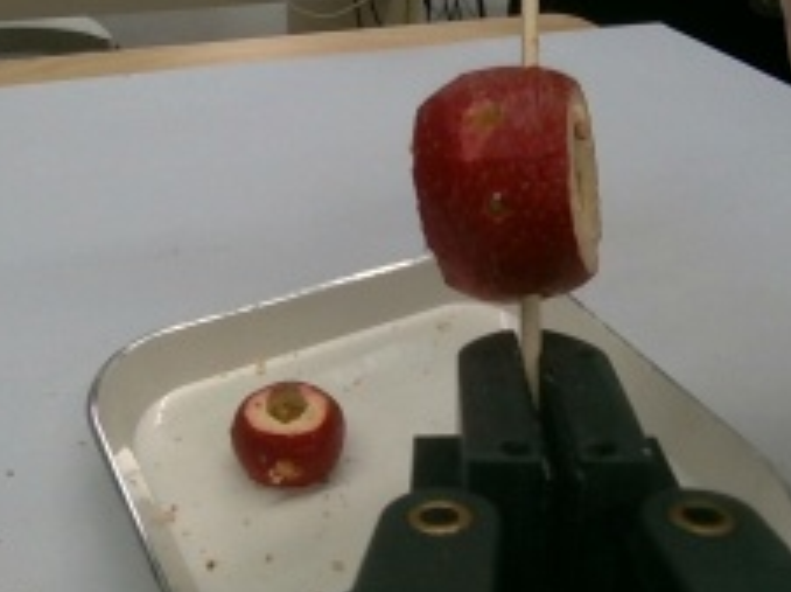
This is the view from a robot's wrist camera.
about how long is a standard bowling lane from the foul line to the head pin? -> it's about 60 feet, or a little over 18 metres.
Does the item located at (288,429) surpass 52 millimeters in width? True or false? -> false
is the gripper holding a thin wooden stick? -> yes, a thin wooden stick is held between its jaws.
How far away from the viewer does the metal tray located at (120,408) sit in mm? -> 206 millimeters
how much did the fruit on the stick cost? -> i can't tell what it cost from a photo.
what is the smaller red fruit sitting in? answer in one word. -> tray
